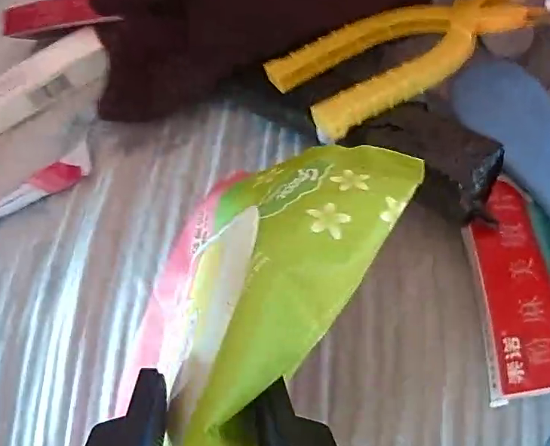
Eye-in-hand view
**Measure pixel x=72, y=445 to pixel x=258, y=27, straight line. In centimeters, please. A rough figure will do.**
19

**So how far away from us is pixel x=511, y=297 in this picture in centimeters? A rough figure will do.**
16

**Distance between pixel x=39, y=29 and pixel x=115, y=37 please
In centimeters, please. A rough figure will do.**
13

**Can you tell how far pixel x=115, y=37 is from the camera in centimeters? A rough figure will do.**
20

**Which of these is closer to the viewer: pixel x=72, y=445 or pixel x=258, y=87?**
pixel x=72, y=445

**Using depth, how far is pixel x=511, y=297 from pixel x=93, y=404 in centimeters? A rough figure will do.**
17

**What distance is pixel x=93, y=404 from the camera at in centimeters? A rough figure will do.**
16

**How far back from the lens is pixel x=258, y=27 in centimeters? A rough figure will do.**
19

